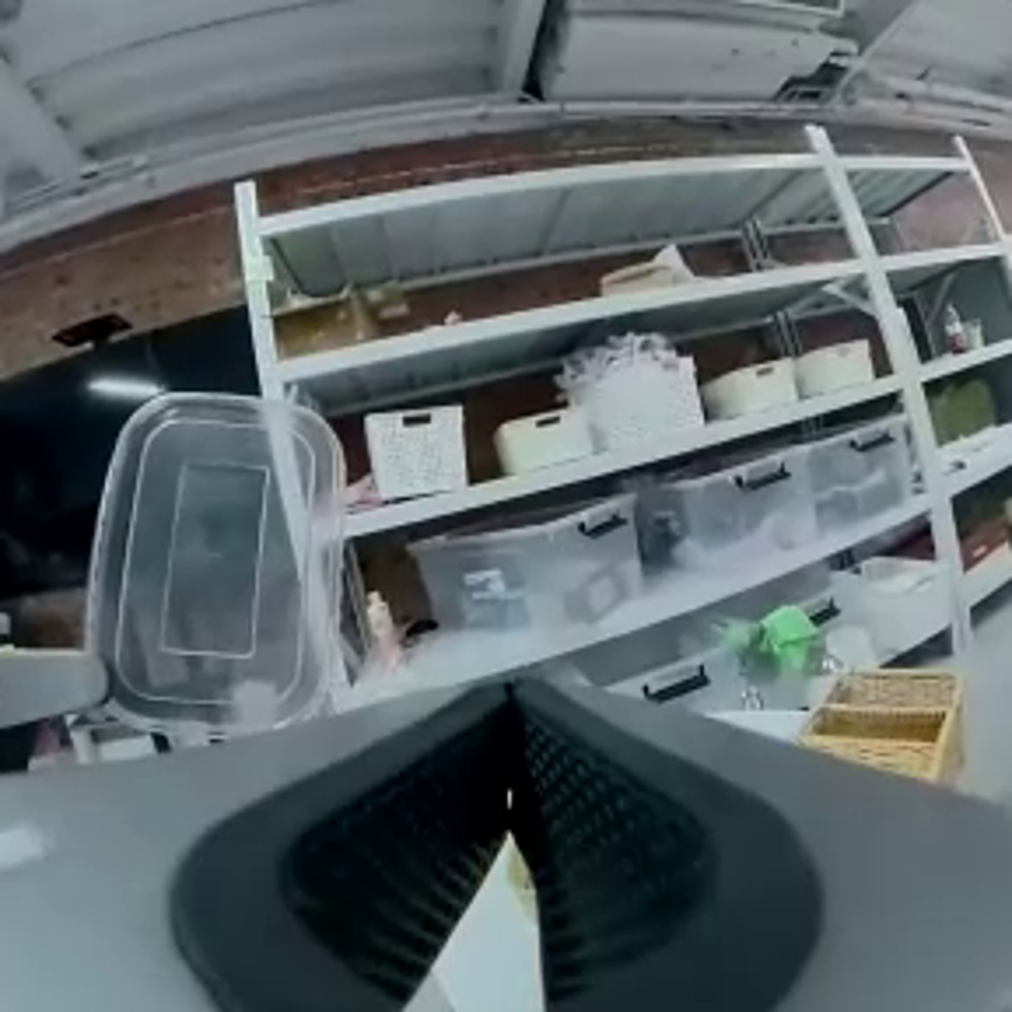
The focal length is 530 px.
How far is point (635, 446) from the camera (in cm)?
138.1
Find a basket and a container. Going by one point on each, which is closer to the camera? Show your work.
Basket: at (894, 723), depth ≈ 36.2 cm
Container: at (551, 576), depth ≈ 128.7 cm
Comparison: 36.2 < 128.7
Closer to the camera: basket
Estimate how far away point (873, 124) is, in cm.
254.6
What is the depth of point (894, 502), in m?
1.497
